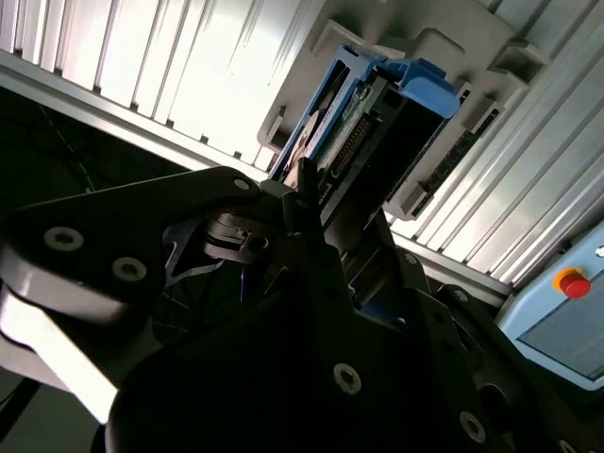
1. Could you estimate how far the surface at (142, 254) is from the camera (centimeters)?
Around 7.5 cm
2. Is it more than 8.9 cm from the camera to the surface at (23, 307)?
No
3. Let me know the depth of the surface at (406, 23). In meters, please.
Around 0.348 m
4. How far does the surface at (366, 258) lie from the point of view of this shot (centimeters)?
Around 13.2 cm
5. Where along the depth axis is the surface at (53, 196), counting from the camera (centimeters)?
Around 137.3 cm
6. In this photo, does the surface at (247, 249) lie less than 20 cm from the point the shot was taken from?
Yes
